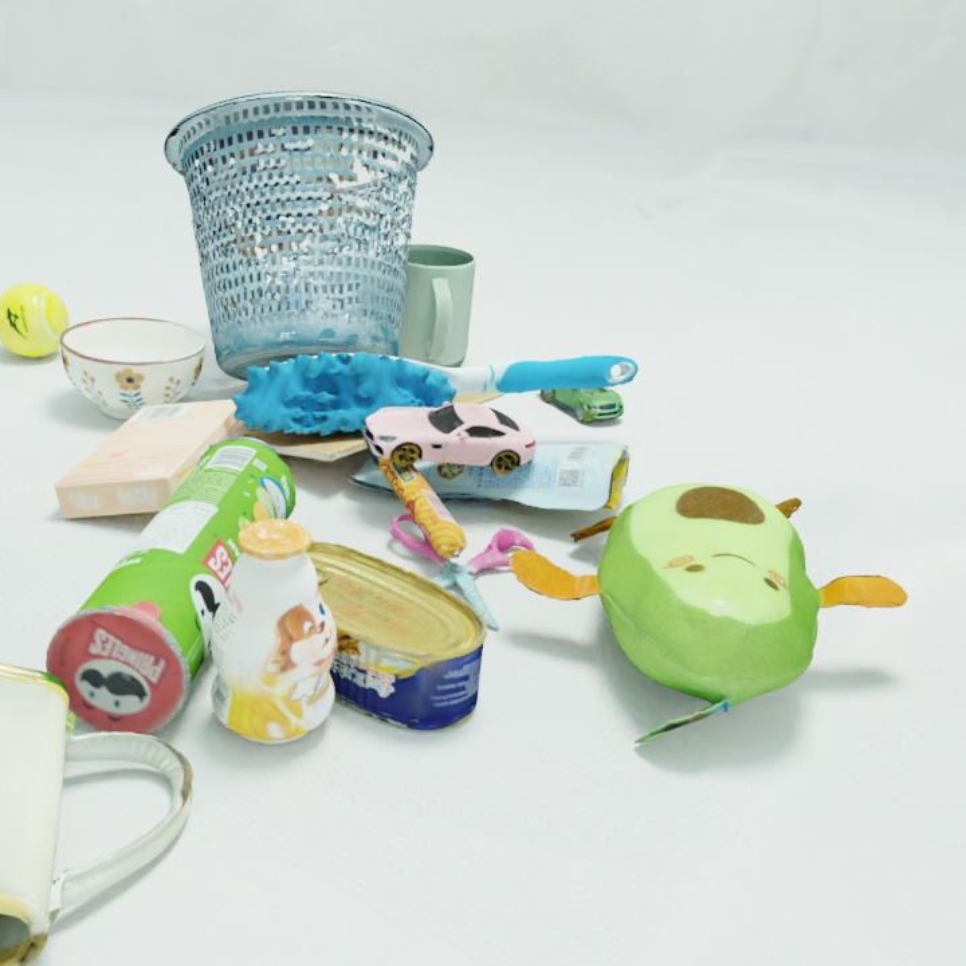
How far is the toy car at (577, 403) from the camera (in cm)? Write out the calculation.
Edge pixels: (542, 401), (621, 398)
True size ≈ 6.9 cm
Apparent size = √((621 - 542)² + (401 - 398)²) = 79 px
Focal length ≈ 1230 px
Distance = focal length × true size / apparent size = 1230 × 6.9 / 79 = 107.4 cm
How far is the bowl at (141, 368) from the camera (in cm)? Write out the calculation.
Edge pixels: (59, 352), (204, 352)
True size ≈ 11.7 cm
Apparent size = 204 - 59 = 145 px
Distance = focal length × true size / apparent size = 1230 × 11.7 / 145 = 99.2 cm
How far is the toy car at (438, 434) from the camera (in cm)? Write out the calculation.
Edge pixels: (363, 425), (536, 444)
True size ≈ 11.9 cm
Apparent size = √((536 - 363)² + (444 - 425)²) = 174 px
Distance = focal length × true size / apparent size = 1230 × 11.9 / 174 = 84.1 cm
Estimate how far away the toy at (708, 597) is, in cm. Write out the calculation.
Edge pixels: (510, 560), (906, 600)
True size ≈ 23.1 cm
Apparent size = √((906 - 510)² + (600 - 560)²) = 398 px
Distance = focal length × true size / apparent size = 1230 × 23.1 / 398 = 71.4 cm
